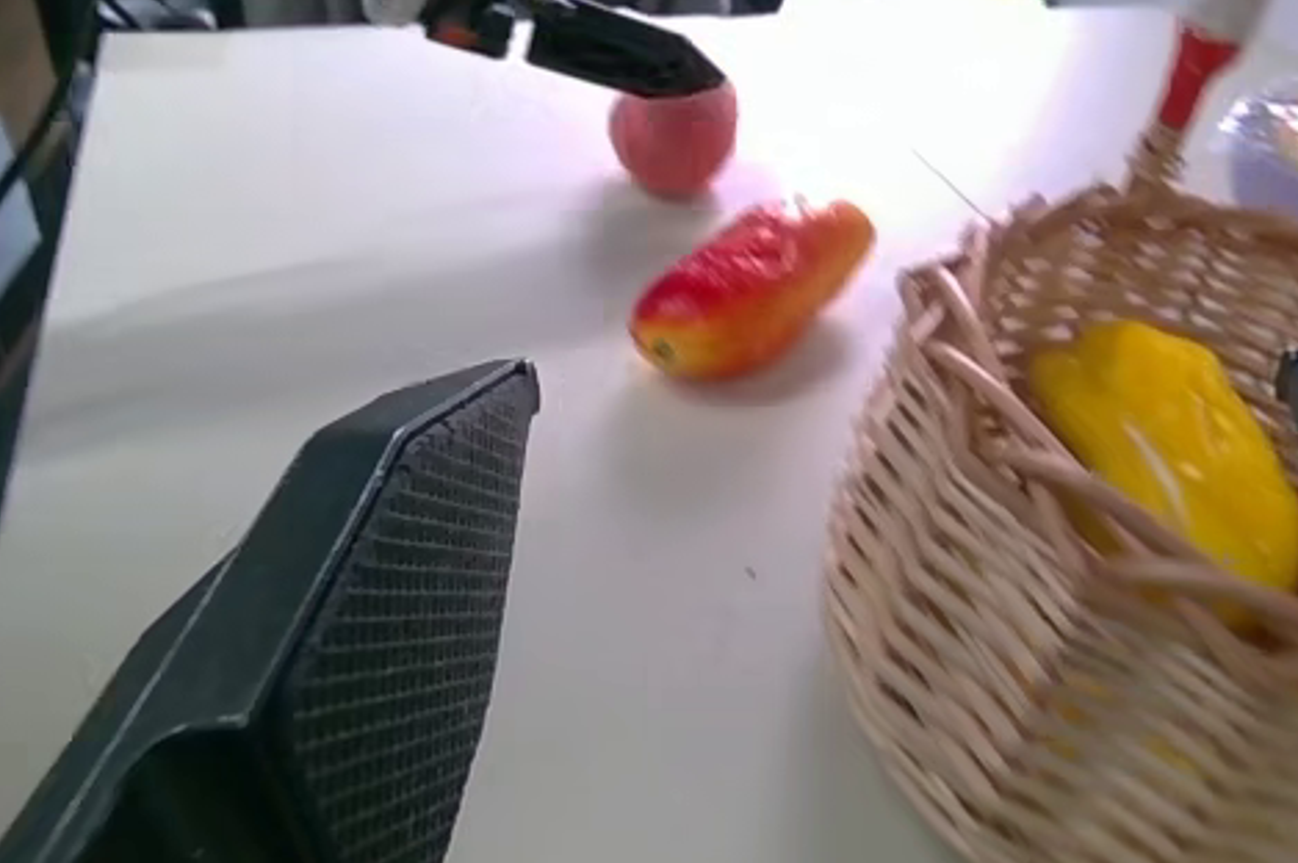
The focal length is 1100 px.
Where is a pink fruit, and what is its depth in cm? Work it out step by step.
Location: (673, 142)
Endpoints: (618, 152), (733, 137)
Apparent size = √((733 − 618)² + (152 − 137)²) = 116 px
Real size ≈ 5.2 cm
Distance from the camera = focal length × real size ÷ apparent size = 1100 × 5.2 ÷ 116 = 49.3 cm
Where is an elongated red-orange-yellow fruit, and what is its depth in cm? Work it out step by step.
Location: (734, 302)
Endpoints: (717, 238), (798, 339)
Apparent size = √((798 − 717)² + (339 − 238)²) = 129 px
Real size ≈ 4.7 cm
Distance from the camera = focal length × real size ÷ apparent size = 1100 × 4.7 ÷ 129 = 40.1 cm
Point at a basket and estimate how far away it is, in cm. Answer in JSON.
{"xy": [1196, 792], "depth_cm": 20.2}
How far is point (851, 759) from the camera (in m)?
0.267
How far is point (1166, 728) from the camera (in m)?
0.199
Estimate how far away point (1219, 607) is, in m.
0.188
